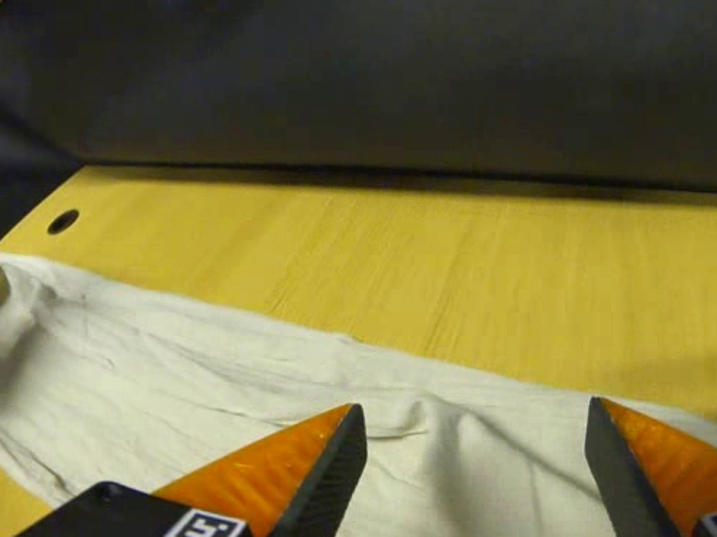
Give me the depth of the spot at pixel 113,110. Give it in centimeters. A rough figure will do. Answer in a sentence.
The spot at pixel 113,110 lies at roughly 51 cm from the camera.

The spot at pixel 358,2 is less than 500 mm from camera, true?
Yes

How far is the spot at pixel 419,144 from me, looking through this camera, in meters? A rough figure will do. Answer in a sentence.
The estimated depth of the spot at pixel 419,144 from the camera is 0.40 m.

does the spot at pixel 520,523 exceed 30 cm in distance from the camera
No

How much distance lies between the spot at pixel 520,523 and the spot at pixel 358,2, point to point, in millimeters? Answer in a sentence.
As the crow flies, the spot at pixel 520,523 to the spot at pixel 358,2 is 411 mm.

